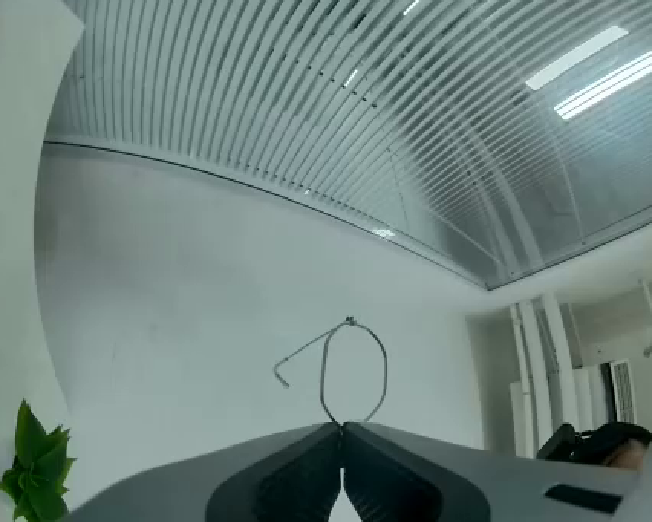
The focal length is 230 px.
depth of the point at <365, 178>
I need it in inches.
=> 21.4 in
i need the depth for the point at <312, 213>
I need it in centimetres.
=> 60.0 cm
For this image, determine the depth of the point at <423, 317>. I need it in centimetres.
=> 110.9 cm
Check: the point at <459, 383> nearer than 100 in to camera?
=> Yes
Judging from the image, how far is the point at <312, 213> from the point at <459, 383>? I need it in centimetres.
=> 125.3 cm
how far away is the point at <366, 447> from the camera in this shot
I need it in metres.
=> 0.071 m
